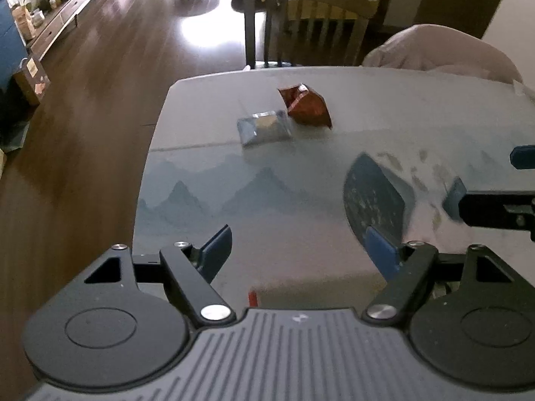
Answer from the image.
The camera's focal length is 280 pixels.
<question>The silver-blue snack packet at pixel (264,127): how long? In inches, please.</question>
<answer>About 3.4 inches.</answer>
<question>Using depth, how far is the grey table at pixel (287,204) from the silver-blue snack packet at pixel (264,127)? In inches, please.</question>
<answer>About 5.3 inches.</answer>
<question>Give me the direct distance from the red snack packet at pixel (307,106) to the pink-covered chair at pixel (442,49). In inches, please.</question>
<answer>About 23.9 inches.</answer>
